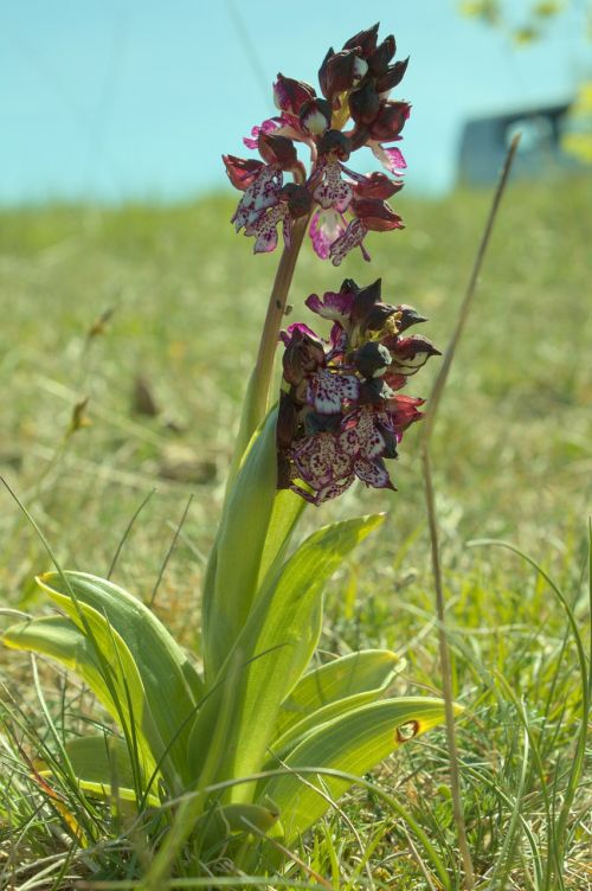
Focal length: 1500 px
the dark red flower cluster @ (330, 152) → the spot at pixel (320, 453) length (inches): 4.3
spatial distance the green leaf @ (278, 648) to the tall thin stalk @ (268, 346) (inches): 4.6
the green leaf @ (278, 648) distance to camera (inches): 22.7
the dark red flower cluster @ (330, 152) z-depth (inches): 21.4
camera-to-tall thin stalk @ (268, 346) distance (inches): 22.1
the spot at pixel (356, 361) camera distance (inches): 21.1
